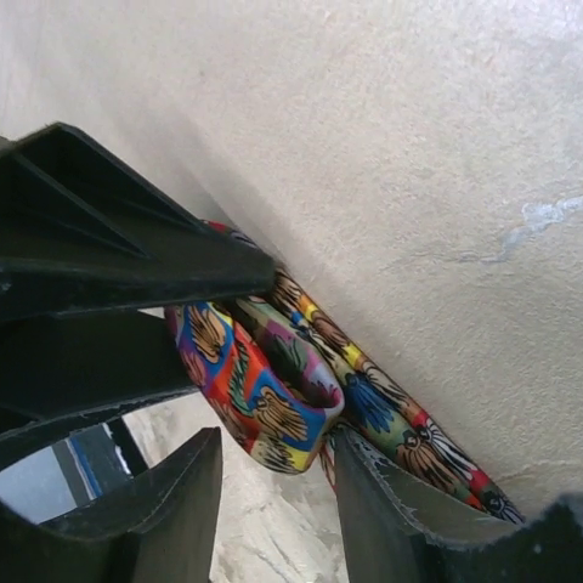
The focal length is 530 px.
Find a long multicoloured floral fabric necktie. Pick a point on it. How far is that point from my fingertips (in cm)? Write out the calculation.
Where the fingertips would meet: at (274, 428), depth ≈ 14.6 cm
Long multicoloured floral fabric necktie: at (289, 381), depth ≈ 15.2 cm
Ahead = object depth - fingertip depth = 15.2 - 14.6 = 0.6 cm
Right of the fingertips ≈ 0.4 cm
Down from the fingertips ≈ -1.2 cm
Total distance = sqrt(ahead^2 + right^2 + down^2) = sqrt(0.6^2 + 0.4^2 + (-1.2)^2) = 1.4 cm
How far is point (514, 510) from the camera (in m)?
0.123
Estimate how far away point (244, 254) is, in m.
0.161
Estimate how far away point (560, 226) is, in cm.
10.5
